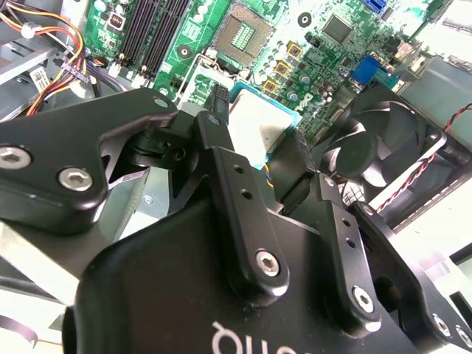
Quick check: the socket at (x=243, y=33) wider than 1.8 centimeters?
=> Yes.
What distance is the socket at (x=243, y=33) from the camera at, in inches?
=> 9.7 inches.
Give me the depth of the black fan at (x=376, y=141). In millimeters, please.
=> 196 millimeters.
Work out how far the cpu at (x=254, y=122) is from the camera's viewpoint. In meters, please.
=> 0.150 meters.
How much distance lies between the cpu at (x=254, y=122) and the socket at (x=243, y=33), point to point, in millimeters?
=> 134 millimeters.
